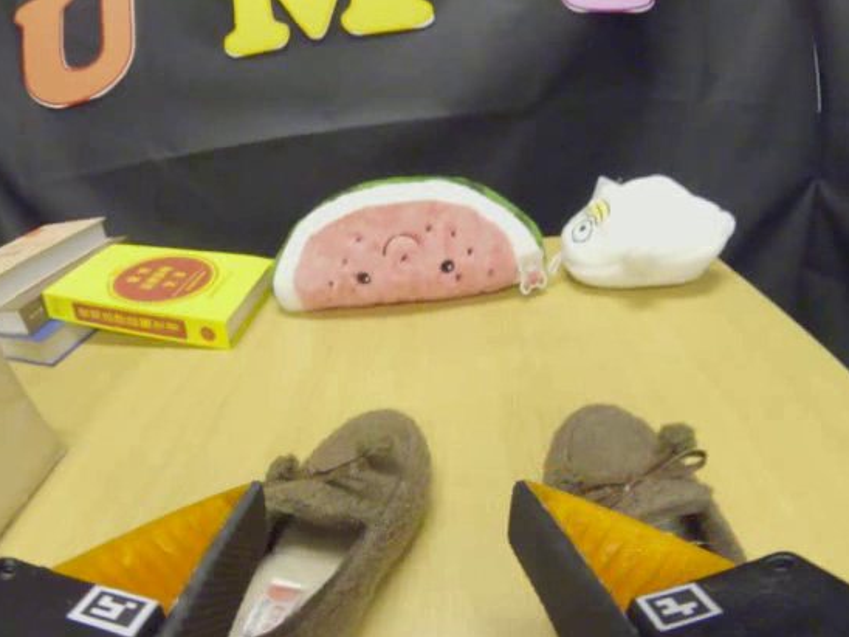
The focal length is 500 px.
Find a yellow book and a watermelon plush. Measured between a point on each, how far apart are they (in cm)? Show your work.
Yellow book: at (158, 295), depth ≈ 53.4 cm
Watermelon plush: at (406, 247), depth ≈ 53.9 cm
Difference in the image plane ≈ 29.6 cm
Depth difference = 53.9 - 53.4 = 0.5 cm
Distance = √(difference in the image plane² + depth difference²) = √(29.6² + 0.5²) = 29.6 cm
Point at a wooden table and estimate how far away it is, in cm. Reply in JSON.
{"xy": [481, 368], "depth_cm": 43.5}
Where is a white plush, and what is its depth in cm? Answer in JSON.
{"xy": [643, 233], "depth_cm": 49.1}
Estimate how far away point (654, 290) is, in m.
0.51
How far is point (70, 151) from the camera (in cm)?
80.8
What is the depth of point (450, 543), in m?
0.26
